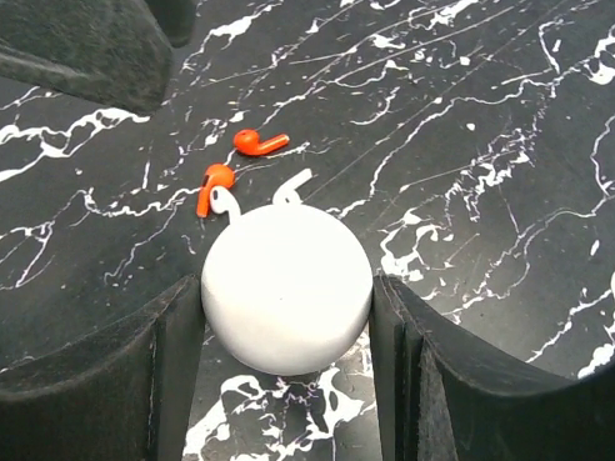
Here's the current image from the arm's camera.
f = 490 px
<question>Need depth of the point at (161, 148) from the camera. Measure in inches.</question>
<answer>12.0</answer>
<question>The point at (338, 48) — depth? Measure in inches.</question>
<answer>12.8</answer>
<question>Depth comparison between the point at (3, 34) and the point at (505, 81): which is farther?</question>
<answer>point at (505, 81)</answer>
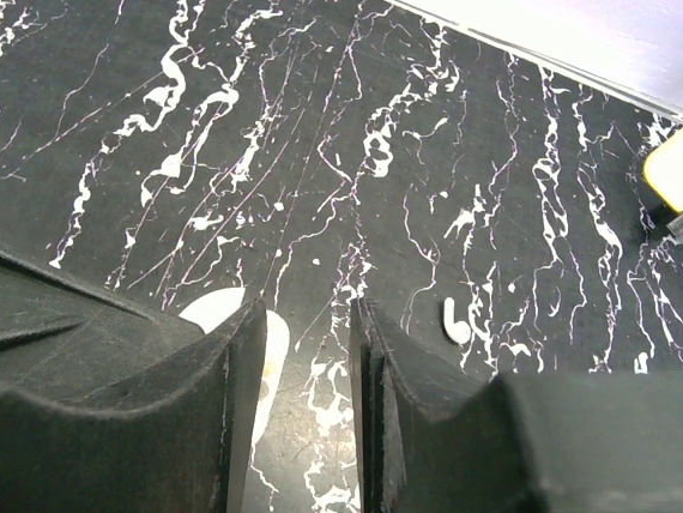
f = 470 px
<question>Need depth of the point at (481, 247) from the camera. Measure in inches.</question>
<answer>14.7</answer>
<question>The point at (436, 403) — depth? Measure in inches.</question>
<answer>2.5</answer>
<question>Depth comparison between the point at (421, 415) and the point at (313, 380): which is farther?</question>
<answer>point at (313, 380)</answer>
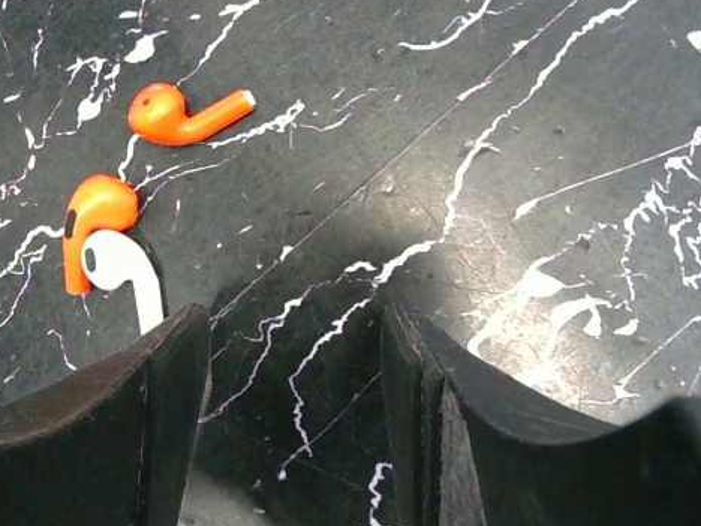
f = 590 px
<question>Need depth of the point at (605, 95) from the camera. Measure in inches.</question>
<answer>6.0</answer>
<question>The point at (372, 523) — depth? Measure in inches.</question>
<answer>6.1</answer>
